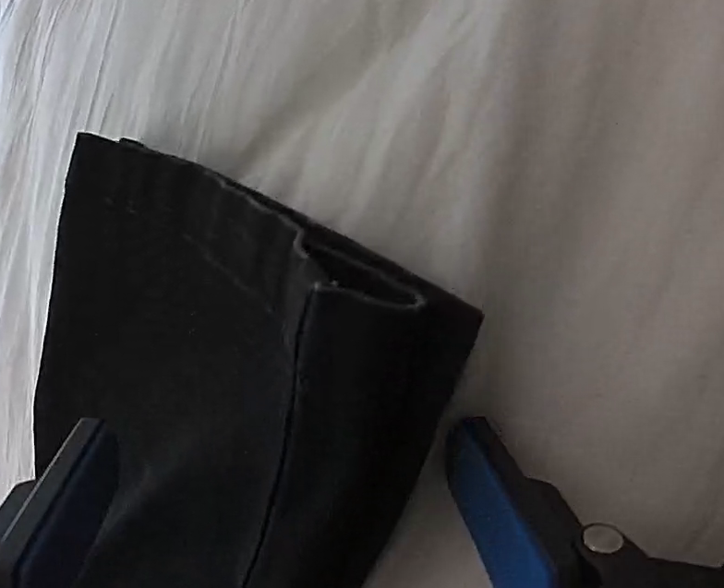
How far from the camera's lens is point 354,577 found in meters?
0.129

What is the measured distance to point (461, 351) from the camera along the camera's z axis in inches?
4.49

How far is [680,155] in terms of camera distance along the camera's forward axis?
0.089 m

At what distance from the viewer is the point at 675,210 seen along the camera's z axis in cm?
9.0

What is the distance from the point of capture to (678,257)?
0.090m

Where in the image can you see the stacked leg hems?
(279, 300)

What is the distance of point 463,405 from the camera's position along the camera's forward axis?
119 millimetres

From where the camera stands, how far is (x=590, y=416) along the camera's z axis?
0.099 metres
